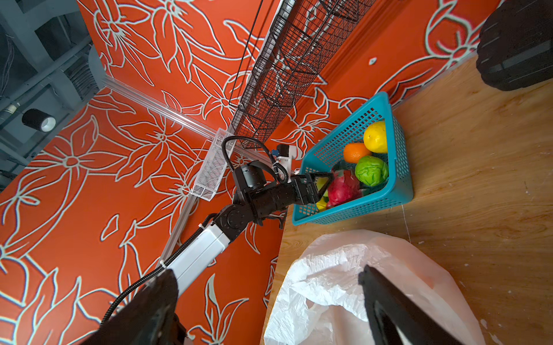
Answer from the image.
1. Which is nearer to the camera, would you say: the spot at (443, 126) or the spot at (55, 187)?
spot at (443, 126)
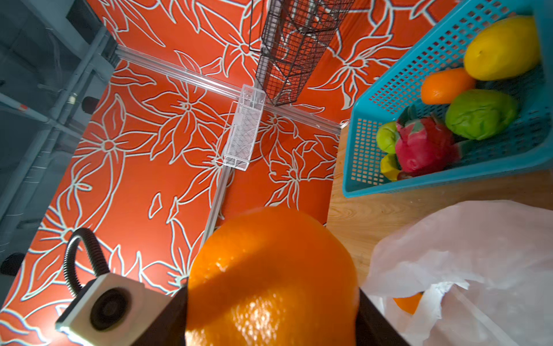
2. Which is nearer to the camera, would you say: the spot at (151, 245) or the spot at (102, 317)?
spot at (102, 317)
